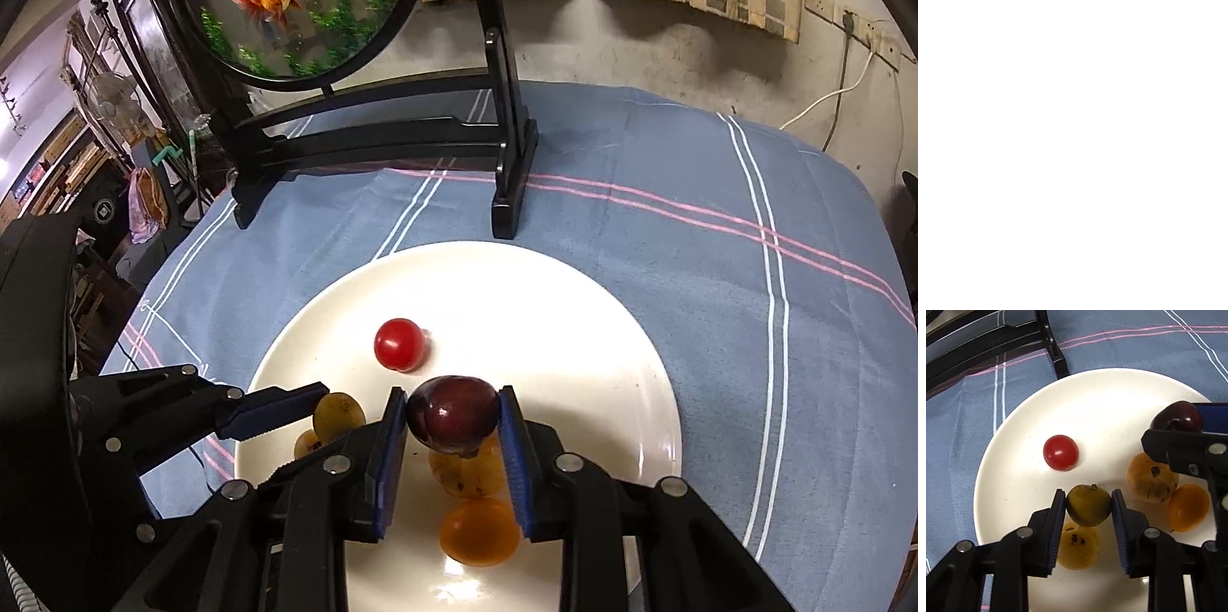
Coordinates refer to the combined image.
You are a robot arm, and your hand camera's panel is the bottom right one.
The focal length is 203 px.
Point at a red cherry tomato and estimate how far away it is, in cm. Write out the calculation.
Pixel: (1061, 453)
Edges: (1061, 434), (1061, 471)
Apparent size = 471 - 434 = 37 px
True size: about 3.2 cm
Depth = focal length * true size / apparent size = 203 * 3.2 / 37 = 17.6 cm
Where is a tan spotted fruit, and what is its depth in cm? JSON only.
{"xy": [1150, 479], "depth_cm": 14.9}
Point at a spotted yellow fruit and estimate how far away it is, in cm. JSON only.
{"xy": [1078, 548], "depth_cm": 12.1}
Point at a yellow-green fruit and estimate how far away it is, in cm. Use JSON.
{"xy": [1088, 504], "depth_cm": 11.1}
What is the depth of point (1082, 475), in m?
0.185
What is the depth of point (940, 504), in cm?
17.9
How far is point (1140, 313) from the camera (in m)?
0.298
